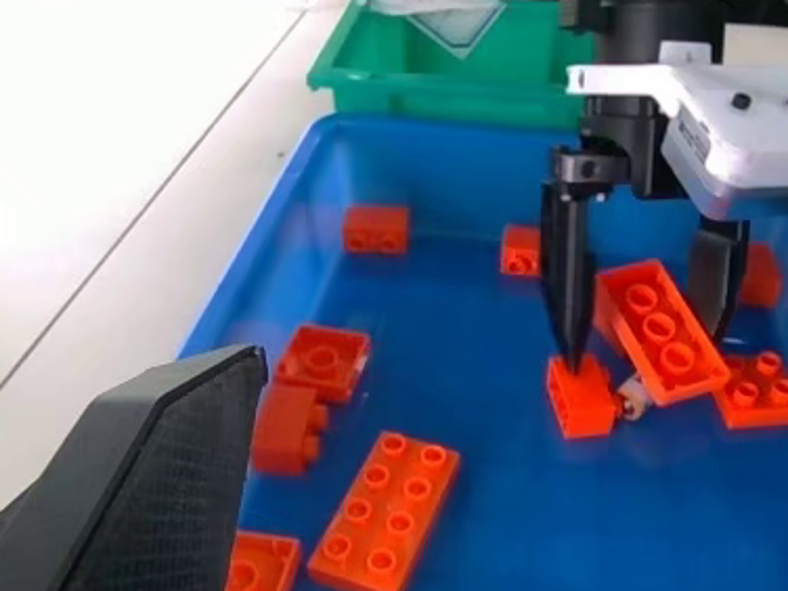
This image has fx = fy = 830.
What distance separates the long orange brick at <661, 330> from the small orange brick at <585, 401> (mm)? Format: JSON Answer: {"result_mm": 42}
Teleop here, how wide is the small orange brick at <585, 401> so I can set the jaws (mm)? Format: JSON Answer: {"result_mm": 25}
Check whether the width of the long orange brick at <661, 330> is under 54 millimetres. Format: JSON Answer: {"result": true}
How far does the long orange brick at <661, 330> lie from the point of view of this shot (mm)? Format: JSON Answer: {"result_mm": 315}
Could you estimate how far the small orange brick at <585, 401> is from the camera (mm)? Format: JSON Answer: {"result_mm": 301}
